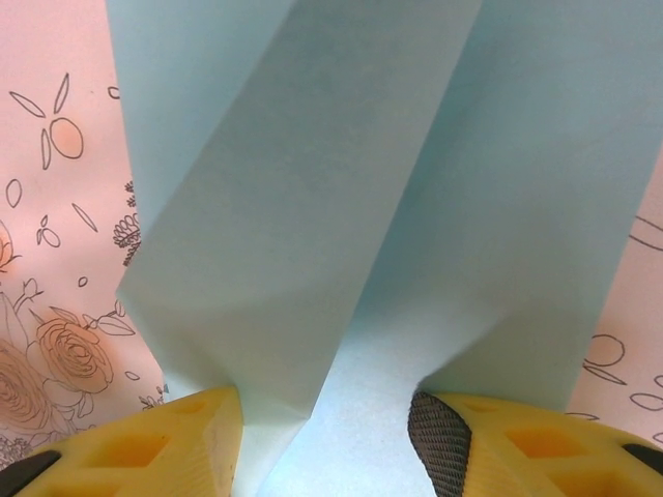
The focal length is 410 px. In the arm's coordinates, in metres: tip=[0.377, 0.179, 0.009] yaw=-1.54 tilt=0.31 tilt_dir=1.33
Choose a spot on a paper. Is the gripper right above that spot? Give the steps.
Paper: pixel (244, 280)
Going straight down, the gripper lands at: (341, 397)
Gap right in the picture ≈ -0.021 m
Gap up in the picture ≈ 0.029 m
Picture right, in the arm's axes = (cos(yaw), sin(yaw)) = (cos(-1.54), sin(-1.54)) = (0.031, -1.000)
Picture up, in the arm's axes = (-sin(yaw), cos(yaw)) = (1.000, 0.031)
Move = gap right × picture right + gap up × picture up = -0.021 × (0.031, -1.000) + 0.029 × (1.000, 0.031) = (0.028, 0.022) m
Goal = tip + move = (0.377, 0.179) + (0.028, 0.022) = (0.405, 0.201) m
Length of the move = √(0.028² + 0.022²) = 0.036 m
Lined up (within 0.02 m)? 0.036 ≥ 0.02, so no
